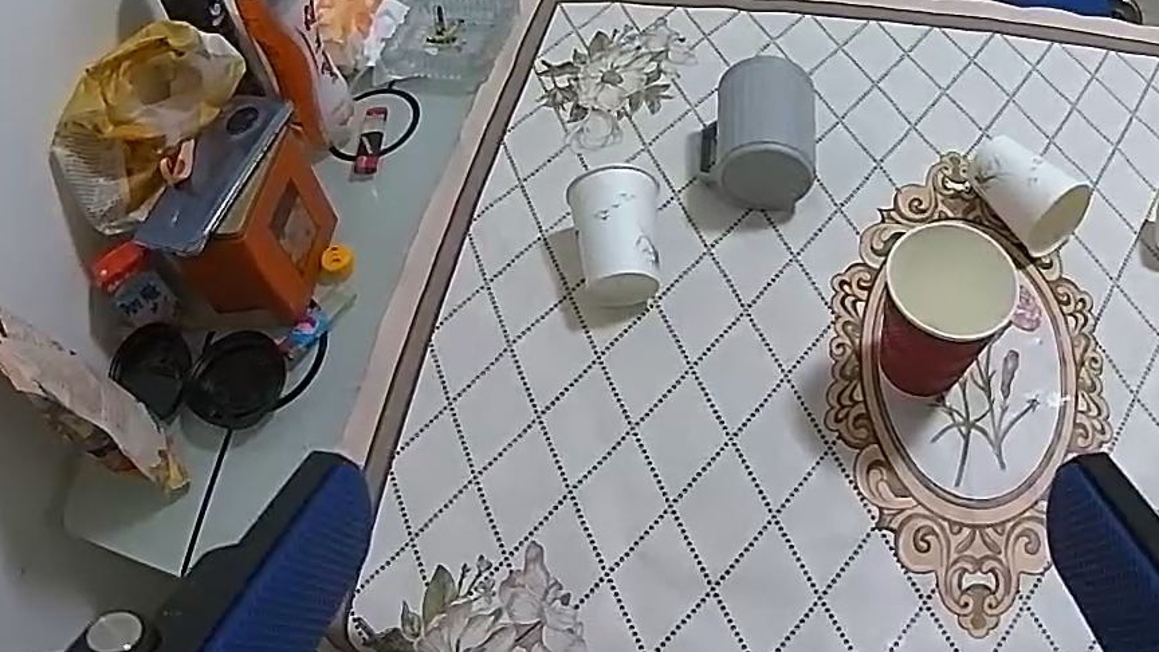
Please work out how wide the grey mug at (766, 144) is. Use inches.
approx. 3.4 in
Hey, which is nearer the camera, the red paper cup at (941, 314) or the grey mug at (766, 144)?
the red paper cup
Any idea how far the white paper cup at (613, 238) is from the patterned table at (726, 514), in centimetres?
approx. 21.4 cm
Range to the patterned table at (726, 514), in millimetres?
approx. 521 mm
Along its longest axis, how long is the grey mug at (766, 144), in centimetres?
approx. 13.2 cm
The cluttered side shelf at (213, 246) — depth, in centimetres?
approx. 53.8 cm
